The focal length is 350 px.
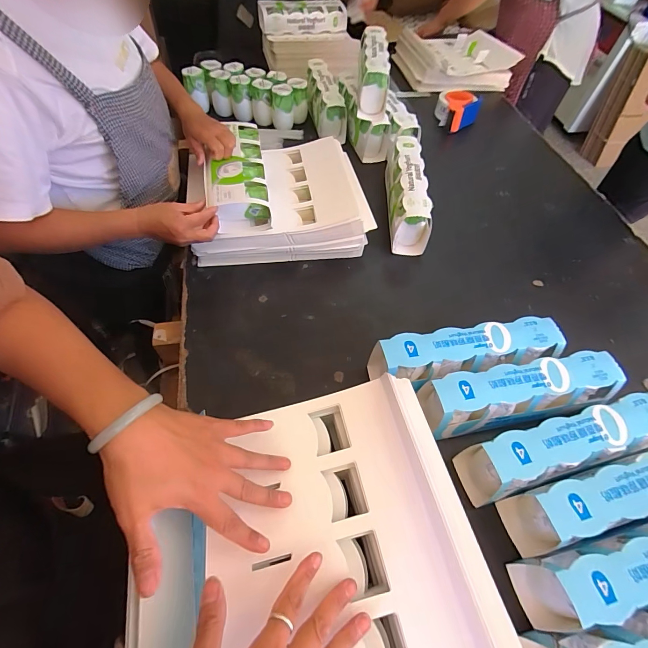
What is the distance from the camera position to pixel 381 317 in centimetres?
62.2

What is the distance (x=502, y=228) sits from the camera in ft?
2.493

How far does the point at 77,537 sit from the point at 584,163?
2966mm

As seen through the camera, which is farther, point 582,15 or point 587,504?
point 582,15

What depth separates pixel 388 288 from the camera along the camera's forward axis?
66.4 cm

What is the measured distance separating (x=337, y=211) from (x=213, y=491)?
2.310ft

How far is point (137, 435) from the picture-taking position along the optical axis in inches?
10.54

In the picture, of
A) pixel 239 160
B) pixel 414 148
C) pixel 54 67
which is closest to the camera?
pixel 54 67

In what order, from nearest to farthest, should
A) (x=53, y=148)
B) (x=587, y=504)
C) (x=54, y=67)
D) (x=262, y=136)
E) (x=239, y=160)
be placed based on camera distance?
(x=587, y=504) < (x=54, y=67) < (x=53, y=148) < (x=239, y=160) < (x=262, y=136)

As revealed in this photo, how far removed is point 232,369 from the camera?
1.782 ft

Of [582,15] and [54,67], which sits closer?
[54,67]

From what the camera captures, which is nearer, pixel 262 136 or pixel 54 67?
pixel 54 67

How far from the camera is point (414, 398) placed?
1.358ft

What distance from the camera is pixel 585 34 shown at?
109.6 cm

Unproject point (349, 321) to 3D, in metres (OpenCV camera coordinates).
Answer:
(0.044, -0.005, 0.608)

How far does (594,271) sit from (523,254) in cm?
14.3

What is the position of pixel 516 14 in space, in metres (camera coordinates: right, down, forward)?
(0.644, -1.036, 1.158)

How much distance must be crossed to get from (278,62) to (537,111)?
0.973 meters

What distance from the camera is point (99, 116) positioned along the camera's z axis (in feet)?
1.592

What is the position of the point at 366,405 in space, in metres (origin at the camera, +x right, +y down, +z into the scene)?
(0.048, 0.093, 0.396)

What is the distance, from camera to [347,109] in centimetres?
85.8

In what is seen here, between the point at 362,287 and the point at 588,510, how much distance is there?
0.445m

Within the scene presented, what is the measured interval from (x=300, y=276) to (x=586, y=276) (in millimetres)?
578
